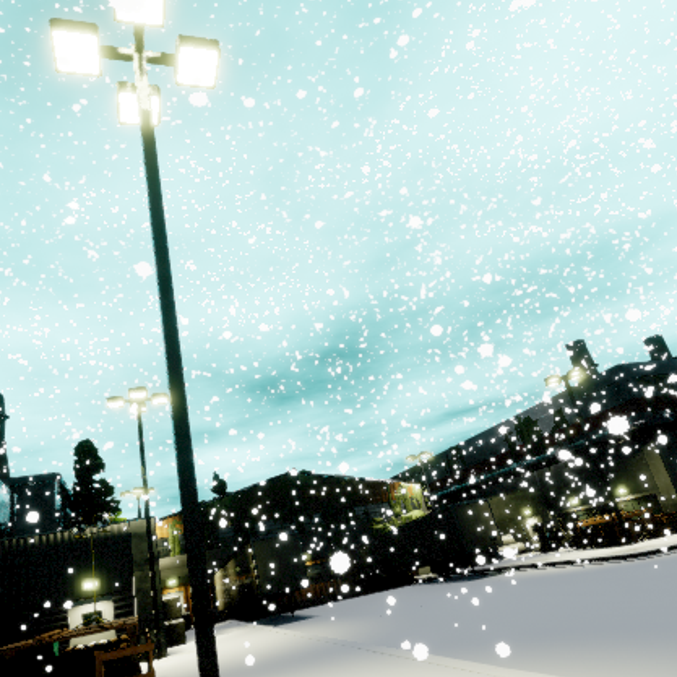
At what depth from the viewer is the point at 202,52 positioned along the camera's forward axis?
8.31m

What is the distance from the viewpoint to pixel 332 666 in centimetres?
1037

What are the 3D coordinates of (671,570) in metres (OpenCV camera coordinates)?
(10.92, 7.80, 17.66)

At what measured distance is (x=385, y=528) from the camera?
4376 centimetres

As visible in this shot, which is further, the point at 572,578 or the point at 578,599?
the point at 572,578

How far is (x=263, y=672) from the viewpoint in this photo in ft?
36.1

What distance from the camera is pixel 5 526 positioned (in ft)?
96.1

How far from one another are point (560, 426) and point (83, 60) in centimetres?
4133

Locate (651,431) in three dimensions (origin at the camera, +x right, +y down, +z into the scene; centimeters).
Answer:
(1962, 610, 3439)

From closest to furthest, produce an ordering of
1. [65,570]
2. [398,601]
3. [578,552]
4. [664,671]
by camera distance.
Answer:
[664,671], [65,570], [398,601], [578,552]

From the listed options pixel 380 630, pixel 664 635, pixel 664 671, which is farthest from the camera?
pixel 380 630

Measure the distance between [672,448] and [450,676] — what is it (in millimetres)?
33821

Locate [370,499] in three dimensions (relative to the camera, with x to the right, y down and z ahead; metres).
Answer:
(2.43, 12.98, 40.74)

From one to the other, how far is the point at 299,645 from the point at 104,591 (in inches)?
326

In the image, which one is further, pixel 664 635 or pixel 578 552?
pixel 578 552

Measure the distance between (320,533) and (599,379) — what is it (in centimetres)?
2399

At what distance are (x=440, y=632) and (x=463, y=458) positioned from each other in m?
39.9

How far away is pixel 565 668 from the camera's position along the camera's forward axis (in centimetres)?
832

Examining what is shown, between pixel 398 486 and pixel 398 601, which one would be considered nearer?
pixel 398 601

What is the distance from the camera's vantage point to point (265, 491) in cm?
4192

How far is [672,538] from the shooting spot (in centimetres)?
2792

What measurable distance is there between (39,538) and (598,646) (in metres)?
17.9

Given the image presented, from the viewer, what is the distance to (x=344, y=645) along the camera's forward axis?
41.6 feet
